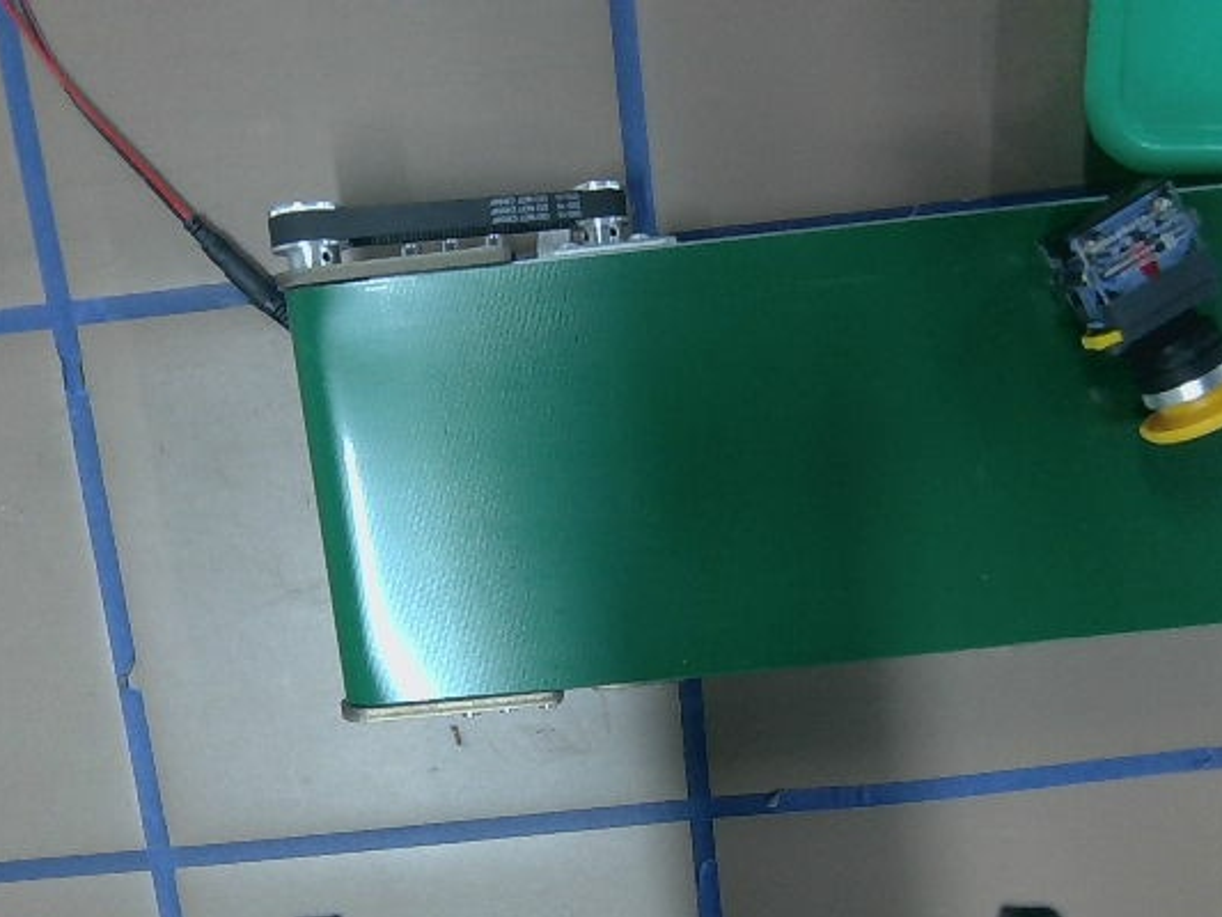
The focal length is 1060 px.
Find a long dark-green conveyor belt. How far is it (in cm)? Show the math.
Pixel: (819, 445)
Edge pixels: (796, 233), (841, 661)
Size in pixels = √((841 - 796)² + (661 - 233)²) = 430 px
Physical size ≈ 14.7 cm
Depth = focal length × physical size / size in pixels = 1060 × 14.7 / 430 = 36.2 cm
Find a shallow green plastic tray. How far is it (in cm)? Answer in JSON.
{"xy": [1197, 81], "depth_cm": 40.5}
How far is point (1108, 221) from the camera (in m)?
0.336
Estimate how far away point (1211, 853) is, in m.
0.463
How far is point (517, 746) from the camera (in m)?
0.460
